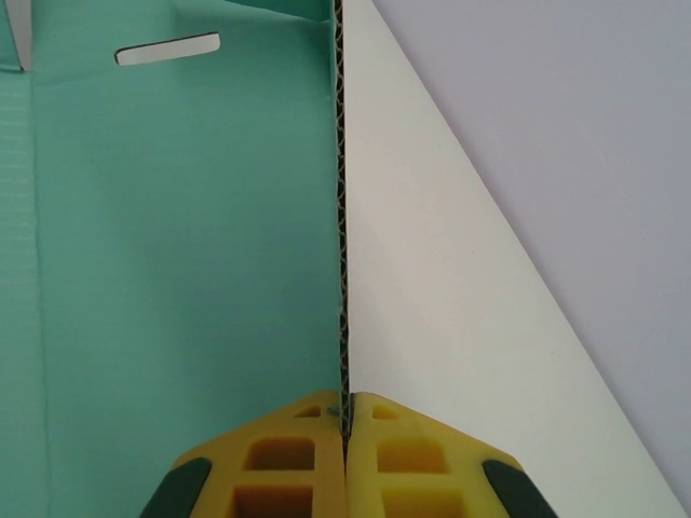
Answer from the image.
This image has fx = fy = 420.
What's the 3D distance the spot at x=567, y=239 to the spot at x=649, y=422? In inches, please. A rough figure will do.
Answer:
They're about 9 inches apart.
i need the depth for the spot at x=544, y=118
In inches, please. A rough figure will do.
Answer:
18 inches.
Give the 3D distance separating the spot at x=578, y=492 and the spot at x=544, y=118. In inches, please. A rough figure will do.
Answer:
Best guess: 15 inches.
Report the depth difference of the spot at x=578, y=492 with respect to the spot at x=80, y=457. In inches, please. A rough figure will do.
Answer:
By about 10 inches.
